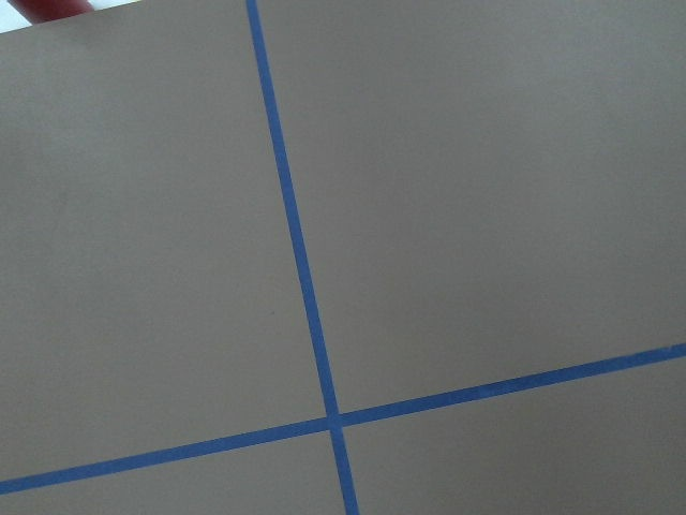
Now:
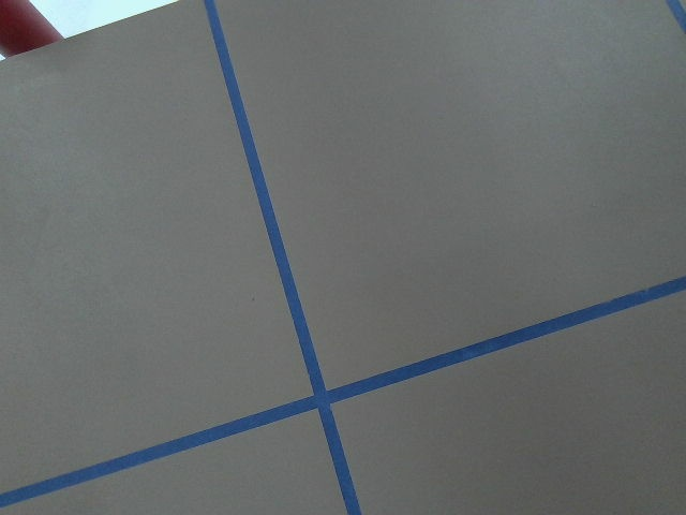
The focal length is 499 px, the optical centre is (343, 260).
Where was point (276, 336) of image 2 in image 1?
[292, 353]
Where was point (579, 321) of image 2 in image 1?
[600, 370]
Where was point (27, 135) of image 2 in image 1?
[49, 113]
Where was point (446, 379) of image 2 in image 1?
[460, 415]
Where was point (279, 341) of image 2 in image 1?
[295, 359]
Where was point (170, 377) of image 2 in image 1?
[183, 383]
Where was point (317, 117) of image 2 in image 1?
[355, 127]
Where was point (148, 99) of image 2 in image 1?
[178, 87]
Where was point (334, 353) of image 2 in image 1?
[350, 377]
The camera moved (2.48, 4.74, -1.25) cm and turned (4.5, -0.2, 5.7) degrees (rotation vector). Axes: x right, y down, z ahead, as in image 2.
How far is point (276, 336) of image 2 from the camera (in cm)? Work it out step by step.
Same point in image 1: (292, 353)
Lens distortion: small
With the camera's turn undone = (292, 353) rotated by (-4.5, 0.2, -5.7) degrees = (304, 399)
Parallax in y = 399 − 336 = 63 px
Pixels from centre = 399 − 260 = 139 px
Depth = (focal length × move down − pixels from centre × move ahead) ÷ parallax = (499 × 4.74 − 139 × (-1.25)) ÷ 63 = (2365.26 − (-173.75)) ÷ 63 = 2539.01 ÷ 63 = 40.3 cm
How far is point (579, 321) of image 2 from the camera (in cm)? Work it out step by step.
Same point in image 1: (600, 370)
Lens distortion: small
With the camera's turn undone = (600, 370) rotated by (-4.5, 0.2, -5.7) degrees = (619, 385)
Parallax in y = 385 − 321 = 64 px
Pixels from centre = 385 − 260 = 125 px
Depth = (focal length × move down − pixels from centre × move ahead) ÷ parallax = (499 × 4.74 − 125 × (-1.25)) ÷ 64 = (2365.26 − (-156.25)) ÷ 64 = 2521.51 ÷ 64 = 39.4 cm
